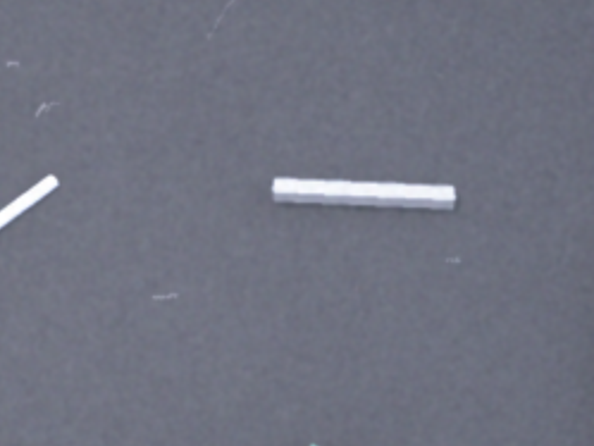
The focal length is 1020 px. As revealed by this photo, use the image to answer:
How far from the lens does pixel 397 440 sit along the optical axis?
0.315m

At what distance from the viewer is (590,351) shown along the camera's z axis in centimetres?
32.6

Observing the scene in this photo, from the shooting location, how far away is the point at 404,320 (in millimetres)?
326

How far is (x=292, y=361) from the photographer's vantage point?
12.65 inches

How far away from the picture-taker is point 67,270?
32.8 cm
